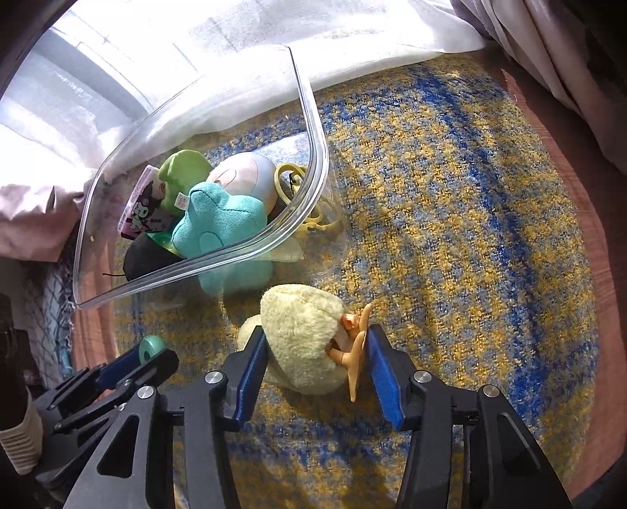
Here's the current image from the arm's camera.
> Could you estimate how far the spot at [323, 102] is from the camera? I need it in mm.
192
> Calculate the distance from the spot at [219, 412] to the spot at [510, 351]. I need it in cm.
16.5
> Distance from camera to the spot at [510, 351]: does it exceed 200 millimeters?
Nope.
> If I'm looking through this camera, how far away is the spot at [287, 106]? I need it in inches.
8.0
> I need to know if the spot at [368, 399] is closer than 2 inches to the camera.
Nope.
